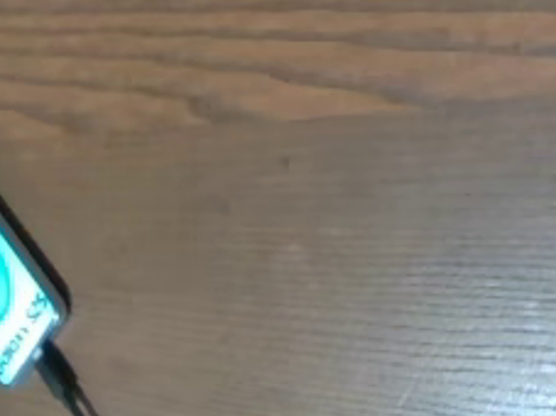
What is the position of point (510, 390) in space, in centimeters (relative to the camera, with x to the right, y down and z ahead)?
(8.5, 6.6, 28.3)

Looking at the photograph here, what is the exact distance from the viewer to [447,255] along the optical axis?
29.0 centimetres

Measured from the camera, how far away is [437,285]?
294mm

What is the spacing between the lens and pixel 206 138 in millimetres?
346

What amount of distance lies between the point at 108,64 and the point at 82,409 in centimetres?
17.2

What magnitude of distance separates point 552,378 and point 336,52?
145 mm

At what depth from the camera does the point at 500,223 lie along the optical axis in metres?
0.277

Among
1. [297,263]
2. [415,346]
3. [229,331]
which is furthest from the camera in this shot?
[229,331]

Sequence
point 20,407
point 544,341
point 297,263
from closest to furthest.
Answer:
point 544,341, point 297,263, point 20,407

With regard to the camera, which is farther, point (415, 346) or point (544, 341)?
point (415, 346)

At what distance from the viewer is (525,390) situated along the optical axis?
0.279 m

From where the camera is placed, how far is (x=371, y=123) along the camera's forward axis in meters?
0.301

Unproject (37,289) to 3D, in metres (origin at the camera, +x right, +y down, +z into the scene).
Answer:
(-0.116, 0.040, 0.404)

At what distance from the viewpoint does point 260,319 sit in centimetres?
34.2

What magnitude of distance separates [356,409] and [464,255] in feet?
0.266

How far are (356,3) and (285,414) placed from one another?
0.566ft

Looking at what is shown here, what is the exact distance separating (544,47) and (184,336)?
20.3cm

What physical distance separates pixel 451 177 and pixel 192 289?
0.442 ft

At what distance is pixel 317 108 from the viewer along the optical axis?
1.031 feet

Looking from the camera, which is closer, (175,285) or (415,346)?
(415,346)

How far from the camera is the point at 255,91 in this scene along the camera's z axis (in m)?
0.329

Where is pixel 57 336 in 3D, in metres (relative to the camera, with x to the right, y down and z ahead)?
(-0.109, 0.065, 0.415)

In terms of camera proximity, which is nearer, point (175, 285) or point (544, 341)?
point (544, 341)
